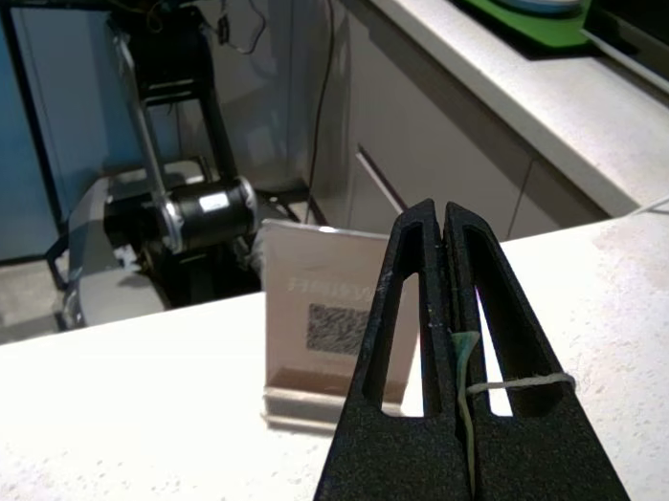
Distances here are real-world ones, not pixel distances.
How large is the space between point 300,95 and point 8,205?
826mm

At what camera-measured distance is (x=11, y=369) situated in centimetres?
46.6

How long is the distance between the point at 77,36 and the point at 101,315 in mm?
691

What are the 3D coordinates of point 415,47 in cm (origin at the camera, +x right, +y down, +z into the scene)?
(15.5, -37.8, 115.2)

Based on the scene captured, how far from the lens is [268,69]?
1752 mm

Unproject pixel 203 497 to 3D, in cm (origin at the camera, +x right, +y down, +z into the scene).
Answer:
(-8.2, 15.7, 40.1)

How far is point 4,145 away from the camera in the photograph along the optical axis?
1.59 metres

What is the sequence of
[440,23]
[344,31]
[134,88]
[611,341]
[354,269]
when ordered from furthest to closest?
1. [344,31]
2. [134,88]
3. [440,23]
4. [611,341]
5. [354,269]

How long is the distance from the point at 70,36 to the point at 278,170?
689 millimetres

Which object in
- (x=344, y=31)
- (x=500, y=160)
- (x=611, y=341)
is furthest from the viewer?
(x=344, y=31)

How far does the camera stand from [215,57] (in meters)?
1.67

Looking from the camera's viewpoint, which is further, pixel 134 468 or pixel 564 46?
pixel 564 46

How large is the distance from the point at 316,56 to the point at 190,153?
0.46 metres

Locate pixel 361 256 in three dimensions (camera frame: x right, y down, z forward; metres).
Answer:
(0.017, 0.004, 0.368)

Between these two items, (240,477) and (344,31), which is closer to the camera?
(240,477)

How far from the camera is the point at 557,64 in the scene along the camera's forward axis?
3.213 feet

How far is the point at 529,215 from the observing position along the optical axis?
0.92 meters

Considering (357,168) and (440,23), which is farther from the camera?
(357,168)

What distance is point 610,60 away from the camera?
1012 millimetres

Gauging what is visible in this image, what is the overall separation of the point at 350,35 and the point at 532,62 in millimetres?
565

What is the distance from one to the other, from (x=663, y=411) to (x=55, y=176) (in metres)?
1.62

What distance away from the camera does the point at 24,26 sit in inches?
57.80

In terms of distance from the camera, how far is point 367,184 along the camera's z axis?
4.895 feet
